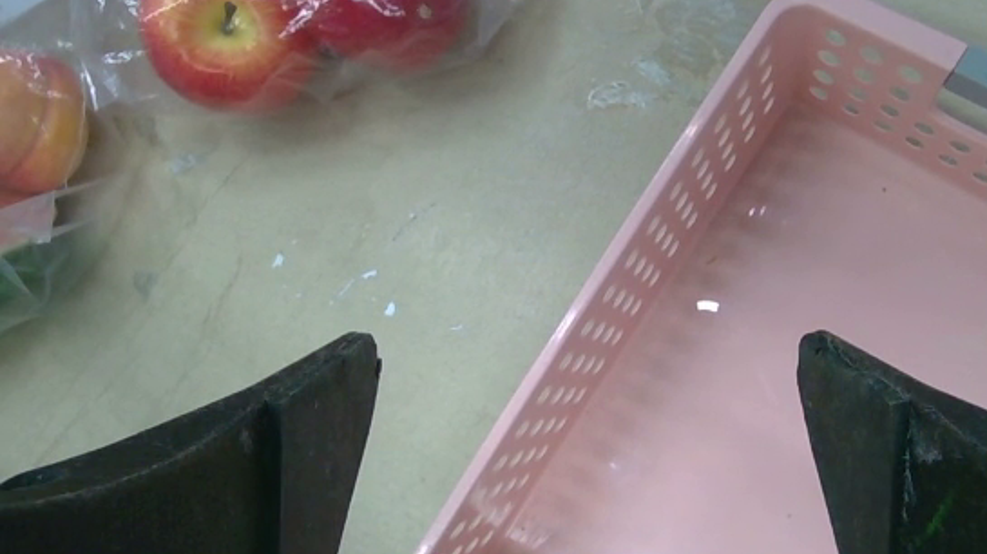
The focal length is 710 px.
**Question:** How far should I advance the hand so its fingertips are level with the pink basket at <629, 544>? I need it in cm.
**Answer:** 2.1

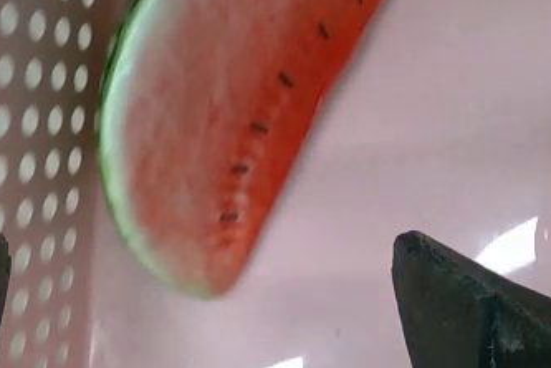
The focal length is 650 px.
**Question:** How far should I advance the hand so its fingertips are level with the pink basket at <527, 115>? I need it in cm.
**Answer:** 6.9

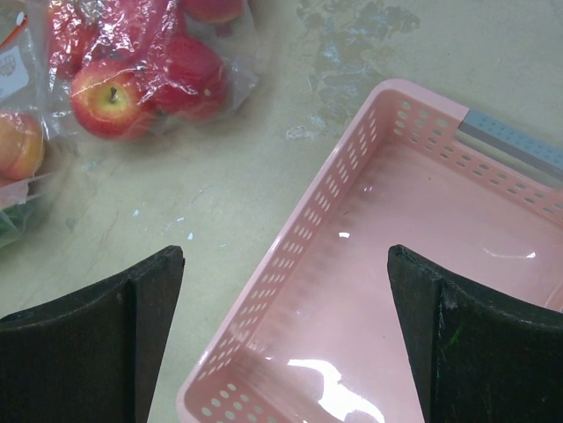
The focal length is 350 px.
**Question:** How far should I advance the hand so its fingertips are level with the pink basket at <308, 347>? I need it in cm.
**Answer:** 2.2

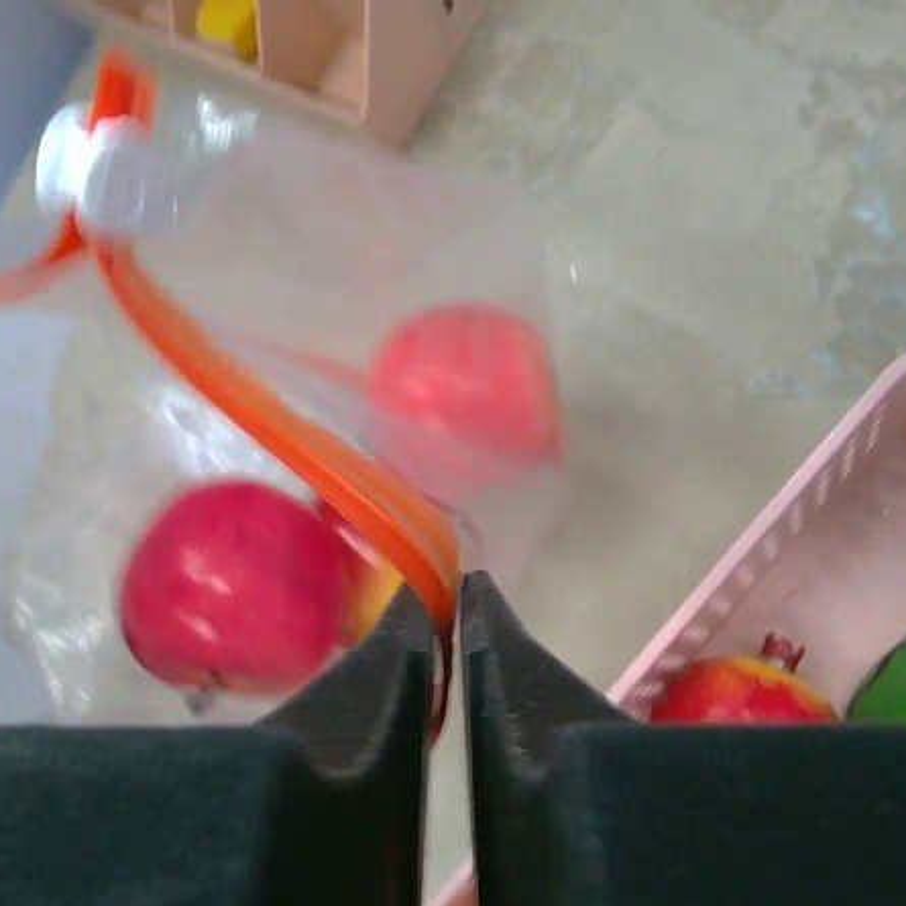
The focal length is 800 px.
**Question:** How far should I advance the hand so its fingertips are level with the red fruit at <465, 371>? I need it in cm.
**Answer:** 14.9

